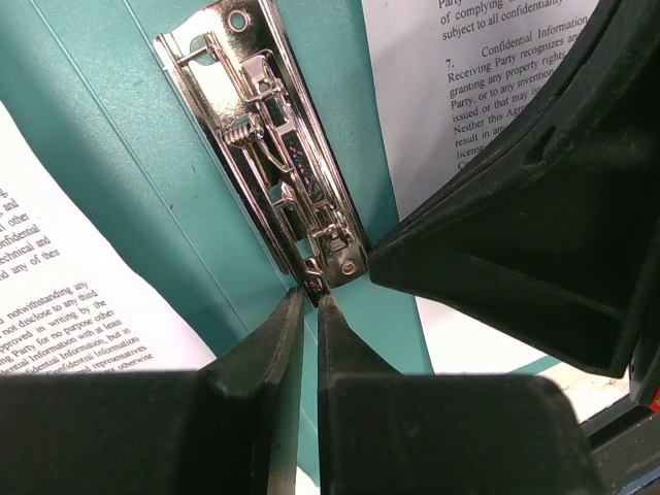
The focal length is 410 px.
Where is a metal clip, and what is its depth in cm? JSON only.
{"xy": [228, 59], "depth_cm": 11.3}
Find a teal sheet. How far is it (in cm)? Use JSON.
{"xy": [88, 95], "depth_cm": 11.1}
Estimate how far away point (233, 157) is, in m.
0.123
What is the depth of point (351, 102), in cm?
12.7
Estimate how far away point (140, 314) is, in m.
0.141
